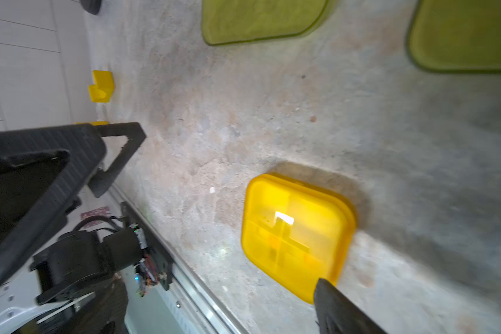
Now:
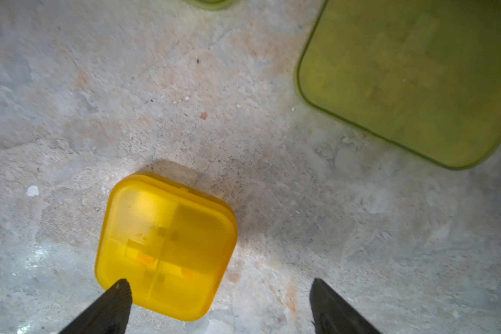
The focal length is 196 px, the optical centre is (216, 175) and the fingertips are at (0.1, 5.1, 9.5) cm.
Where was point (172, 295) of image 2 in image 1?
[292, 272]
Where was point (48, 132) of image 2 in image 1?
[217, 153]
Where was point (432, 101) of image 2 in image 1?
out of view
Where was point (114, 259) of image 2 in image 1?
[251, 235]
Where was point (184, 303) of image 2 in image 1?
[303, 283]
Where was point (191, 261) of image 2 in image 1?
[306, 244]
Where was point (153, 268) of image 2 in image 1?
[276, 246]
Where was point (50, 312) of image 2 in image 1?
[221, 270]
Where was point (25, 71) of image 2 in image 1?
[207, 122]
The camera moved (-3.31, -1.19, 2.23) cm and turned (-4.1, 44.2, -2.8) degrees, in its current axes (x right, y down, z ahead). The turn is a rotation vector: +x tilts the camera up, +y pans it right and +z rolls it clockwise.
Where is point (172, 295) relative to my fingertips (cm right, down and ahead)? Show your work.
In image 1: (292, 272)
Lens distortion: small
With the camera's turn undone = (292, 272) rotated by (4.1, -44.2, 2.8) degrees = (128, 256)
Disparity in x = 128 - 172 = -44 px
Pixels from centre = 128 - 216 = -88 px
Depth = (focal length * move right - pixels from centre * move ahead) / disparity = (196 * (-3.31) - (-88) * 2.23) / (-44) = (-648.76 - (-196.24)) / (-44) = -452.52 / (-44) = 10.3 cm
Right of the camera ≈ -2.3 cm
Down from the camera ≈ 5.9 cm
Offset = (right, down, depth) - fingertips = (-2.3, 5.9, 10.3) - (0.1, 5.1, 9.5) = (-2.4, 0.8, 0.8) cm
Between the fingers? maybe
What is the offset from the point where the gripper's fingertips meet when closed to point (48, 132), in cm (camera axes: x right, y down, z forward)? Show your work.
In image 1: (217, 153)
Lens distortion: small
With the camera's turn undone = (217, 153) rotated by (4.1, -44.2, 2.8) degrees = (28, 122)
Disparity in x = 28 - 48 = -20 px
Pixels from centre = 28 - 216 = -188 px
Depth = (focal length * move right - pixels from centre * move ahead) / disparity = (196 * (-3.31) - (-188) * 2.23) / (-20) = (-648.76 - (-419.24)) / (-20) = -229.52 / (-20) = 11.5 cm
Right of the camera = (x - centre x) * depth / focal length = (48 - 216) * 11.5 / 196 = -9.9 cm
Down from the camera = (y - centre y) * depth / focal length = (132 - 175) * 11.5 / 196 = -2.5 cm
Offset = (right, down, depth) - fingertips = (-9.9, -2.5, 11.5) - (0.1, 5.1, 9.5) = (-10.0, -7.6, 2.0) cm
Between the fingers? no
